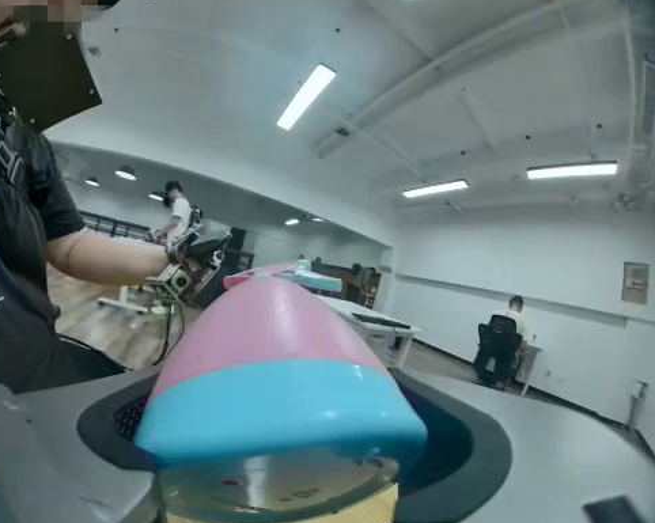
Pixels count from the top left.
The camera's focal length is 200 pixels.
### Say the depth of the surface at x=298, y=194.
Approximately 457.4 centimetres.

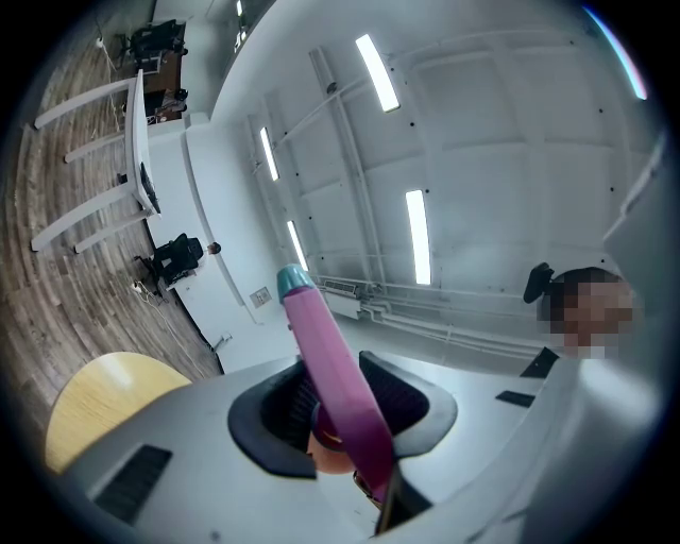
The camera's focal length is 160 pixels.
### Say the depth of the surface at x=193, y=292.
Approximately 336.3 centimetres.

